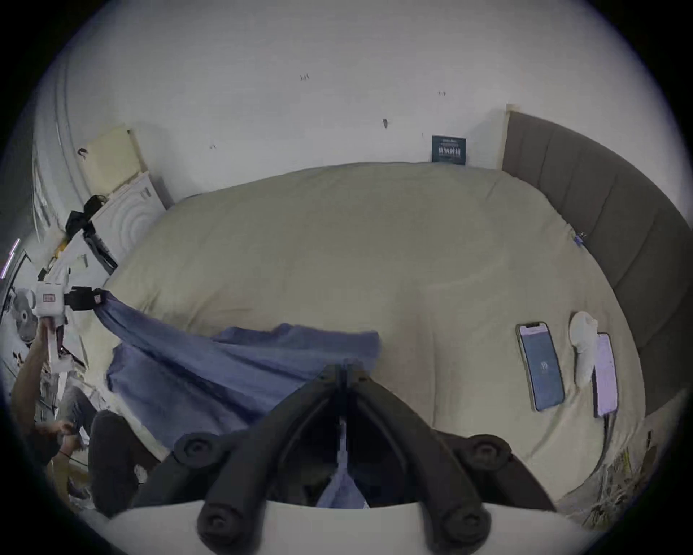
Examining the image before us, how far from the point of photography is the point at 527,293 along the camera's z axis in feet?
0.90

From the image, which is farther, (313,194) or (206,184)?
(206,184)

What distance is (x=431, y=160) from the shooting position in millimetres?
852

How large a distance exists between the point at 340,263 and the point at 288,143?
0.86m

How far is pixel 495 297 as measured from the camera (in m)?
0.29

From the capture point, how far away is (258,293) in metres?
0.37

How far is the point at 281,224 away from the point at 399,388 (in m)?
0.48

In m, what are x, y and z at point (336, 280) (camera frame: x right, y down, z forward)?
(-0.017, 0.005, 0.365)

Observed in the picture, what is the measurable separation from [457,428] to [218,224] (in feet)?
2.69

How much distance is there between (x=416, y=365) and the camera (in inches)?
9.85

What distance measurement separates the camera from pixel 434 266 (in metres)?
0.35

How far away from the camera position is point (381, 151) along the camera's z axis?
2.834 feet

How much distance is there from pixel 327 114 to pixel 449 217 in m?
0.76

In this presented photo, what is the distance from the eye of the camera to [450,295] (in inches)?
12.18

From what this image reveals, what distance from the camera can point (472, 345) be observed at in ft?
0.82

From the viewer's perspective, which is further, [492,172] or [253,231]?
[492,172]

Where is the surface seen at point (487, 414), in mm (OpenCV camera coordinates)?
(182, 176, 184)

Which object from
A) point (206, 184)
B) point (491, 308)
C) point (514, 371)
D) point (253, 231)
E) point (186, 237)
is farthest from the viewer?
point (206, 184)

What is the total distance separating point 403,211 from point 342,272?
0.25 meters

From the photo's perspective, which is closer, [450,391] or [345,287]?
[450,391]

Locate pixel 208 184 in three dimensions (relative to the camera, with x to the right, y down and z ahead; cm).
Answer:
(-90.2, -61.0, 105.7)

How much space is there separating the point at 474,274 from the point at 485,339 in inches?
4.95

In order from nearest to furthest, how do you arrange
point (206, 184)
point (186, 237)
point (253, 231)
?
point (253, 231), point (186, 237), point (206, 184)
